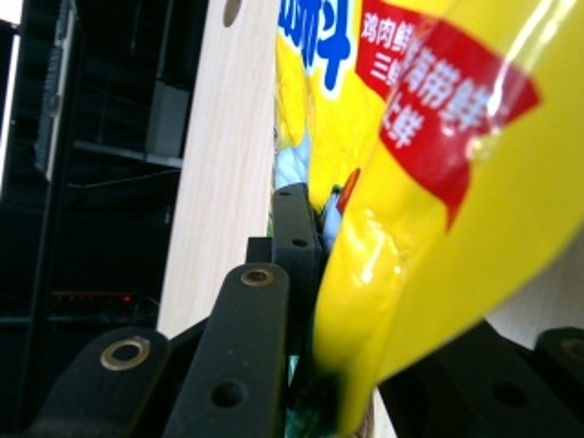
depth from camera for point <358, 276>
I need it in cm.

roughly 6.3 centimetres

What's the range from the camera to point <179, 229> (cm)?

roughly 52.1 centimetres

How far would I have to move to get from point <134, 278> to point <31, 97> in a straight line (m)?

roughly 0.964 metres

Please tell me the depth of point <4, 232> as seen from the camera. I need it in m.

roughly 1.578 metres

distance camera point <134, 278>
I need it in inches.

roughly 81.4 inches

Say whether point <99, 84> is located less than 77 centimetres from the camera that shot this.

no

